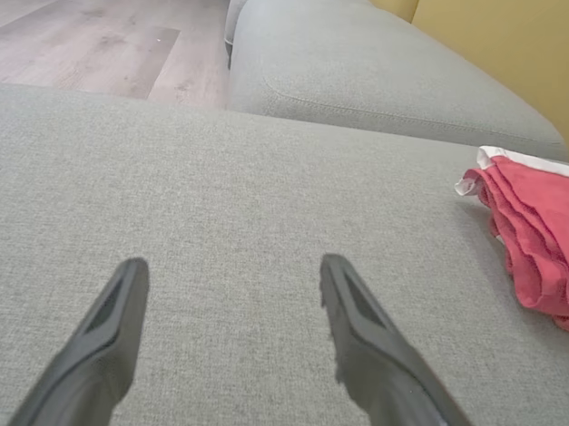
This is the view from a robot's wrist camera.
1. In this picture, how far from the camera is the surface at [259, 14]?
It's roughly 123.7 centimetres from the lens.
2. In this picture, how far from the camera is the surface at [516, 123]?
It's roughly 79.8 centimetres from the lens.
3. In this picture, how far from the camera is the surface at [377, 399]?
It's roughly 7.9 centimetres from the lens.
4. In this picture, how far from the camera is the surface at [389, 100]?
It's roughly 75.0 centimetres from the lens.
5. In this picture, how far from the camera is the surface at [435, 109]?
It's roughly 76.2 centimetres from the lens.
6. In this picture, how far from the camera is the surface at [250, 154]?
It's roughly 38.9 centimetres from the lens.
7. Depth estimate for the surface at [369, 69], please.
Roughly 81.4 centimetres.
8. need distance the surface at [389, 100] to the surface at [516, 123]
Just about 22.9 centimetres.
